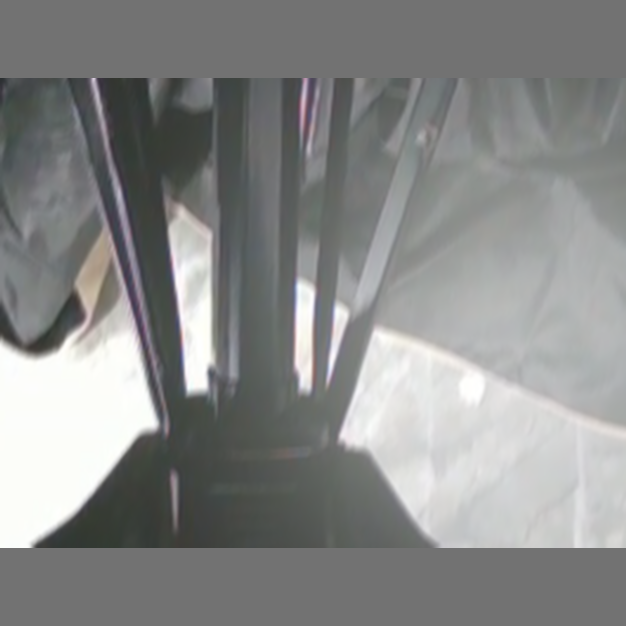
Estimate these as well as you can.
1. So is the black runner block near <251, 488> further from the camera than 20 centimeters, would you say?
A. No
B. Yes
A. No
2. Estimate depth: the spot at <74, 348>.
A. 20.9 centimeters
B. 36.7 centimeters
B. 36.7 centimeters
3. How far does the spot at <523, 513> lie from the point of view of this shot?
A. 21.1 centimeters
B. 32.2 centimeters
A. 21.1 centimeters
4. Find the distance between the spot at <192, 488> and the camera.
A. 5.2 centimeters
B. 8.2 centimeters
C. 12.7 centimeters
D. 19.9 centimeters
C. 12.7 centimeters
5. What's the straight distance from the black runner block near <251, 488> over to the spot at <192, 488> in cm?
0.7 centimeters
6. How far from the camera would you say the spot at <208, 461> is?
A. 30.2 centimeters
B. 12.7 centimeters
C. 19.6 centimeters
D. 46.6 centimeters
B. 12.7 centimeters
